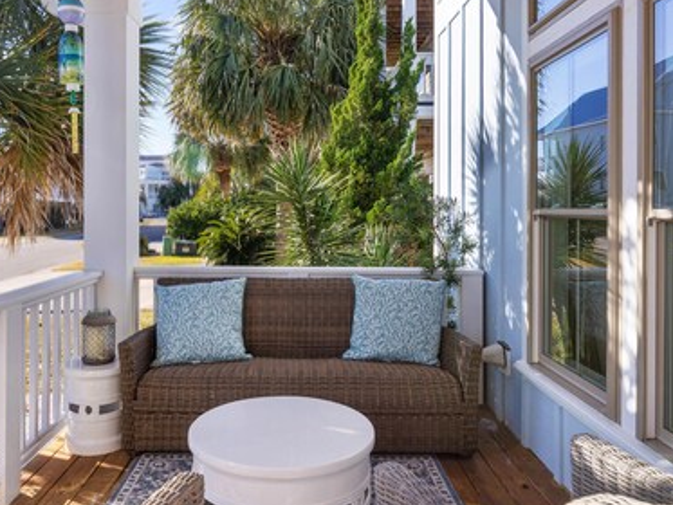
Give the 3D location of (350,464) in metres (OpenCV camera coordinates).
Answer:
(0.04, 0.70, 1.97)

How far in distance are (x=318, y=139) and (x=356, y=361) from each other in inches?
249

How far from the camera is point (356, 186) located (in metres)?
6.79

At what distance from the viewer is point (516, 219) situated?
329 centimetres

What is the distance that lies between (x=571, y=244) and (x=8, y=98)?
9.58 ft

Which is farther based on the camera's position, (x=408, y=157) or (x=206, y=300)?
(x=408, y=157)

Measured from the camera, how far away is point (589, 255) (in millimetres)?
2590

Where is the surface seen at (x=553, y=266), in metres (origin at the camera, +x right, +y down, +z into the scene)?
(1.08, 0.06, 2.97)

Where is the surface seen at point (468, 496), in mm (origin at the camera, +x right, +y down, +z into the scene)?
(563, 1054, 2620)

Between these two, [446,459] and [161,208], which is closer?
[446,459]

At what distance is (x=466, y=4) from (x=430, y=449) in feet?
10.1

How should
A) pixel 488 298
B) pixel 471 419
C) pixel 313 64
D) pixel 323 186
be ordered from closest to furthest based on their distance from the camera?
pixel 471 419 → pixel 488 298 → pixel 323 186 → pixel 313 64

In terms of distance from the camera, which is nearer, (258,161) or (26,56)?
(26,56)

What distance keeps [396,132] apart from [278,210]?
2.62 meters

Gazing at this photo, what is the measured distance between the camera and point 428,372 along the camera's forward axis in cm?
300

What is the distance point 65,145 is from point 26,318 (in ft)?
3.58

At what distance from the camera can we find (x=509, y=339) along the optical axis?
3.40m

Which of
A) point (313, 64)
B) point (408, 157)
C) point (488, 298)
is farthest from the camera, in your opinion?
point (313, 64)

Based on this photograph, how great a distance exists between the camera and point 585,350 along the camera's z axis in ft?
8.72

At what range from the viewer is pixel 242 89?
8.61m

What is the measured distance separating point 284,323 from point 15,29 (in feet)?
7.53

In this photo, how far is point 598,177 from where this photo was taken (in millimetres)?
2482

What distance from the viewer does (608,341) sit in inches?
91.8
